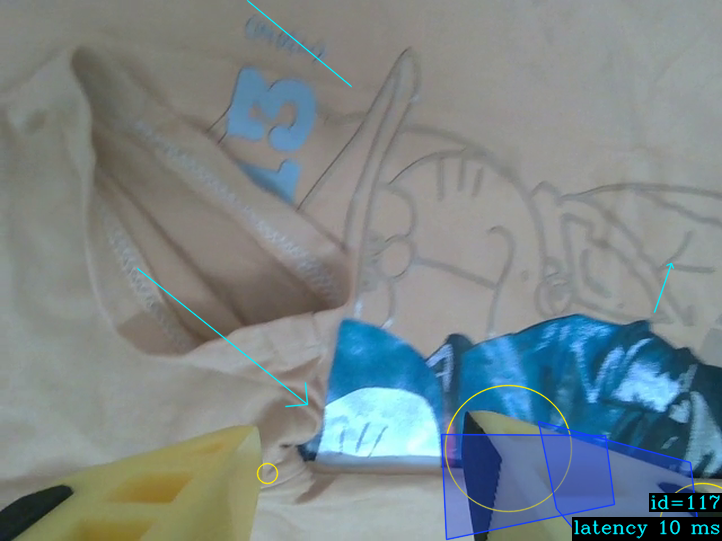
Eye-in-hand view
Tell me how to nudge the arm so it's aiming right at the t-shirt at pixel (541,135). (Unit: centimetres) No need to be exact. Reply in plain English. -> Go 7 cm to the right and 5 cm up.
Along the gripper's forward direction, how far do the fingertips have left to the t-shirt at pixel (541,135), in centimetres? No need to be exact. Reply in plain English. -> 11 cm from the fingertips.
